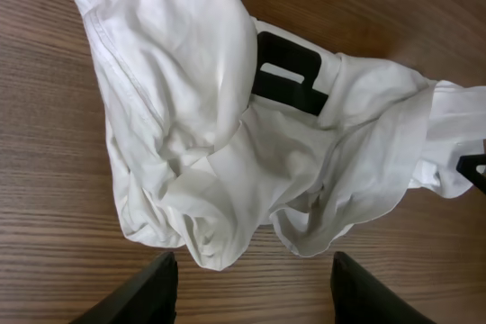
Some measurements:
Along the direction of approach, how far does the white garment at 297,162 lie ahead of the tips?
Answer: 15.5 cm.
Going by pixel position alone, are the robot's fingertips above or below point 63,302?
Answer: Above.
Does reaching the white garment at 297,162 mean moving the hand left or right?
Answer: Right.
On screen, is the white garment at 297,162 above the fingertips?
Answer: Yes.
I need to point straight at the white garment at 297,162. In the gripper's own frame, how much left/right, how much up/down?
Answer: 3.5 cm right and 3.8 cm down.
